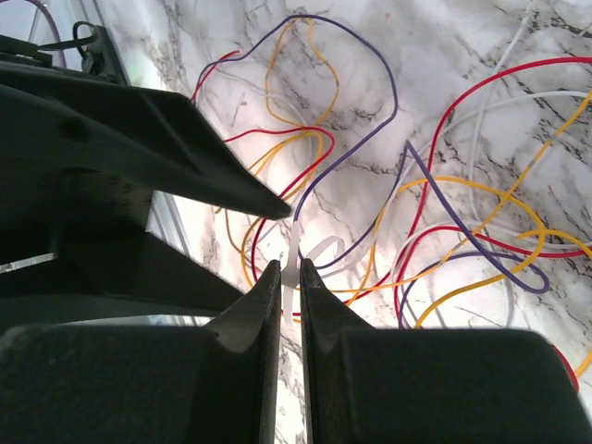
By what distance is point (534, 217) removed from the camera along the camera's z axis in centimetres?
16.6

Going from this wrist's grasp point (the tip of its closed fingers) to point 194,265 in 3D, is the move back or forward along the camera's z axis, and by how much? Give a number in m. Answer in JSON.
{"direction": "forward", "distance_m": 0.033}

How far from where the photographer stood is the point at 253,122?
0.279 meters

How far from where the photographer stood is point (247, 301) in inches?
3.88

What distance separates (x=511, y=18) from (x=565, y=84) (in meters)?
0.040

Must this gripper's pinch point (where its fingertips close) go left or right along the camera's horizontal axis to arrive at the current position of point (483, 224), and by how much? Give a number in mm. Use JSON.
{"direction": "right", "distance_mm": 97}

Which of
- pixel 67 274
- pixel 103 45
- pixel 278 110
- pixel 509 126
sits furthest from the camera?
pixel 103 45

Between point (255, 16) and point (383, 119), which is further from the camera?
point (255, 16)

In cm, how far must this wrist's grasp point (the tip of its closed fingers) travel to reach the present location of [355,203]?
9.4

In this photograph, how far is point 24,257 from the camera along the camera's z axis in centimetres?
15.5

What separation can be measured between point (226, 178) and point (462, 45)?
0.457 feet

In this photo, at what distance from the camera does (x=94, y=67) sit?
0.421 m

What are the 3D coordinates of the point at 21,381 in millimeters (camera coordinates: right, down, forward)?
(-23, 13, 30)

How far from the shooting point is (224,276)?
1.045 ft

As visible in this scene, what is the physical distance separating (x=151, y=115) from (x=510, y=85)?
0.161 meters

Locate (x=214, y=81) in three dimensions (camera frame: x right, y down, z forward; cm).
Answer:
(-7.1, -12.0, 30.6)

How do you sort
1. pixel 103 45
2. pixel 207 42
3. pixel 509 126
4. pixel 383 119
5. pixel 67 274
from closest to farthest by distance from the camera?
pixel 67 274 → pixel 509 126 → pixel 383 119 → pixel 207 42 → pixel 103 45

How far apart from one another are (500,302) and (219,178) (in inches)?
5.82

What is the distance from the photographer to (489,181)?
17.8cm

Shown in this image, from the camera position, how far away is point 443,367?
0.102 ft

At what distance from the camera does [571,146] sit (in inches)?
6.15

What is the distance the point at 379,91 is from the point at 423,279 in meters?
0.111

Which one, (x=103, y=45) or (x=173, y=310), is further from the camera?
(x=103, y=45)

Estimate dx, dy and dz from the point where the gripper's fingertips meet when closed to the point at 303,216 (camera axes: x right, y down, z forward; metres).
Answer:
(0.010, -0.023, 0.106)

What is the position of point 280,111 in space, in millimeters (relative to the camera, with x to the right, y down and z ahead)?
(-12, -81, 261)

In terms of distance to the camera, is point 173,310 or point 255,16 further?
point 255,16

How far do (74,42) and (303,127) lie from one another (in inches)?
13.90
